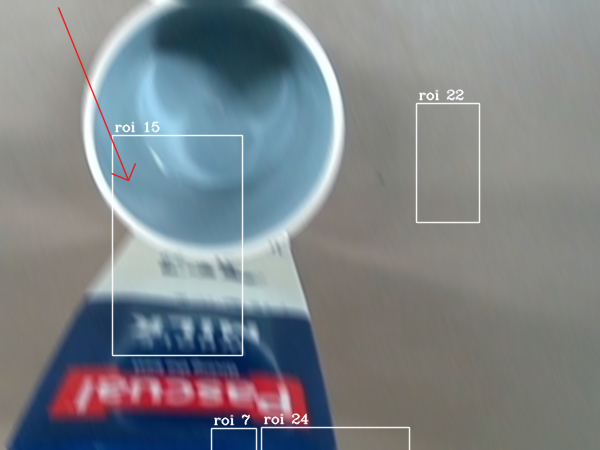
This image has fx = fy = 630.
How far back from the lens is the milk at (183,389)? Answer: Roughly 5.8 inches.
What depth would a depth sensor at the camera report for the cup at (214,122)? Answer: Roughly 11.2 inches.
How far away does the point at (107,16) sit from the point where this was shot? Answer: Roughly 10.6 inches.
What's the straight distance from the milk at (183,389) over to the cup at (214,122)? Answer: Roughly 6.3 inches.
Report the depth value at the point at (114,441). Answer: Roughly 4.9 inches.
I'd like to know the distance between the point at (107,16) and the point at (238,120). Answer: Roughly 2.8 inches.
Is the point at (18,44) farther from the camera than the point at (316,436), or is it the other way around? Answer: The point at (18,44).
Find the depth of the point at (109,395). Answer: Roughly 5.6 inches.
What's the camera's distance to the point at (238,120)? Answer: Roughly 11.2 inches.
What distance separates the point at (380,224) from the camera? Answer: Roughly 12.1 inches.
